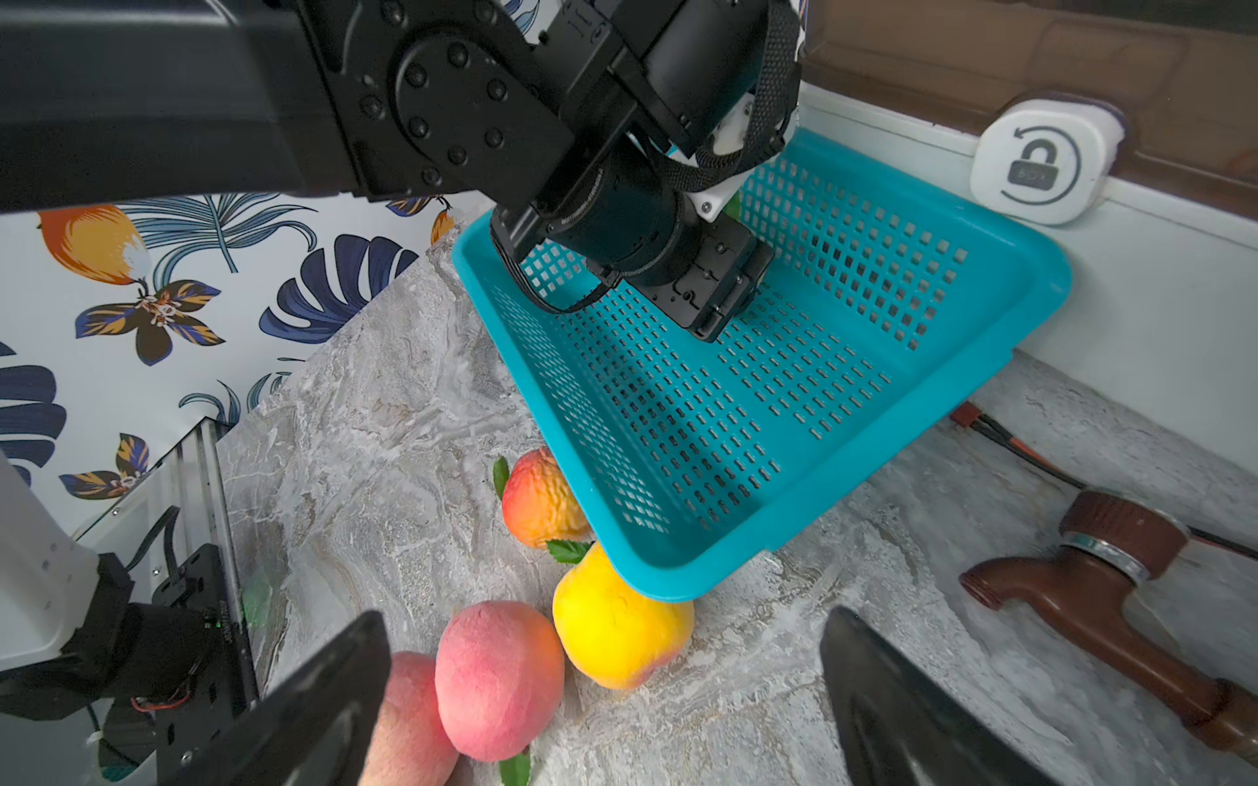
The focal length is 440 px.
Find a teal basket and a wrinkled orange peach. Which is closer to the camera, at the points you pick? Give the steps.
Teal basket: at (709, 443), depth ≈ 33.4 cm
Wrinkled orange peach: at (544, 514), depth ≈ 29.1 cm
Comparison: 29.1 < 33.4
Closer: wrinkled orange peach
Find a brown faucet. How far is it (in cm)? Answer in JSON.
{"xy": [1120, 542], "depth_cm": 20.7}
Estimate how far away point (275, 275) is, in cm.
56.4
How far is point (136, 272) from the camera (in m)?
0.480
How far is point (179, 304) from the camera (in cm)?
51.7
